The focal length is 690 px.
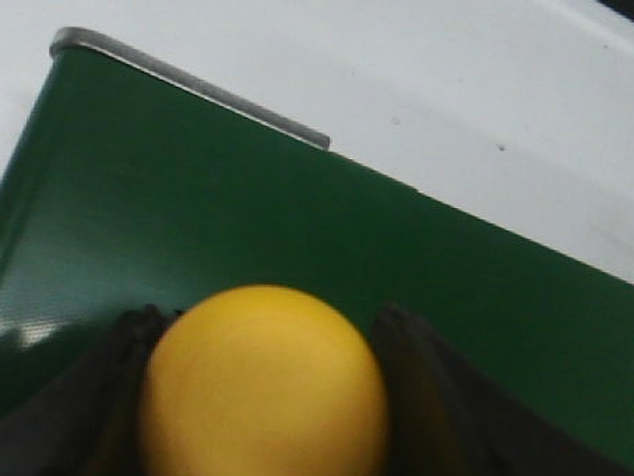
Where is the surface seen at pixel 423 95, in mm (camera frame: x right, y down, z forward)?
(48, -64, 309)

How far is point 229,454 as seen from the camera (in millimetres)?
101

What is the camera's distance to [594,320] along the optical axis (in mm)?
232

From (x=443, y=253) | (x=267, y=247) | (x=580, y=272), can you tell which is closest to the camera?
(x=267, y=247)

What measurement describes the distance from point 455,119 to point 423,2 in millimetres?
57

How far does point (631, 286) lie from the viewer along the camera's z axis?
241 mm

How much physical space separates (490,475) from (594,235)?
289mm

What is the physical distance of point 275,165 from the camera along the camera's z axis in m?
0.20

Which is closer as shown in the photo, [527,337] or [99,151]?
[99,151]

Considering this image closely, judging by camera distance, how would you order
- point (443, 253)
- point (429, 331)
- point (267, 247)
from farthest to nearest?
point (443, 253) → point (267, 247) → point (429, 331)

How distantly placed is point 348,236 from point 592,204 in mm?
184

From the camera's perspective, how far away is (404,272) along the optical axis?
0.21 metres

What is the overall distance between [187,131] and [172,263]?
0.120 feet

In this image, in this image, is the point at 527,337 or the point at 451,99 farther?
the point at 451,99

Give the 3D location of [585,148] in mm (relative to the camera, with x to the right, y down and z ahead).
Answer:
(129, -44, 344)

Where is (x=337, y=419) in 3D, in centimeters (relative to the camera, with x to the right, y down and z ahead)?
(0.3, 2.7, 10.6)

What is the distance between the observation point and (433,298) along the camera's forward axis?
209 millimetres

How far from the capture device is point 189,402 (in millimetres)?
102

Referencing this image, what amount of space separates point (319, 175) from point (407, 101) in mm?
120

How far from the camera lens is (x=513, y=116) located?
329 millimetres

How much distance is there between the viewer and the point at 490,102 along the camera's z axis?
0.33 meters

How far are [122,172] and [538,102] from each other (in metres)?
0.23

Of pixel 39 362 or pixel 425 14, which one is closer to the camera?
pixel 39 362
